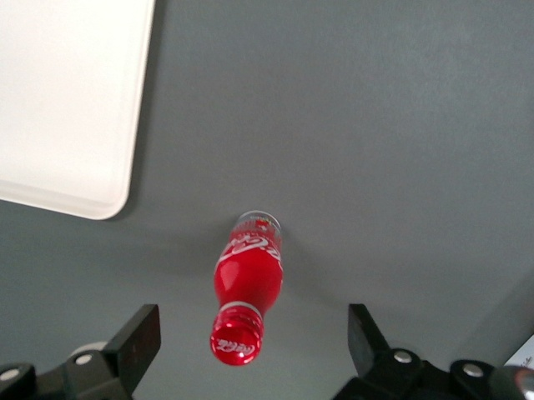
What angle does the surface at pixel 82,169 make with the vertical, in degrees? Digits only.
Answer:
90
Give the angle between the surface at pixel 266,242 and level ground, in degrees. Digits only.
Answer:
89
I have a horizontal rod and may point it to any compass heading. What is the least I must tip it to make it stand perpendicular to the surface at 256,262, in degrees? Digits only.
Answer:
21
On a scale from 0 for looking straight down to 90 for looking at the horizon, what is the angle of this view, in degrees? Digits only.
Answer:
12
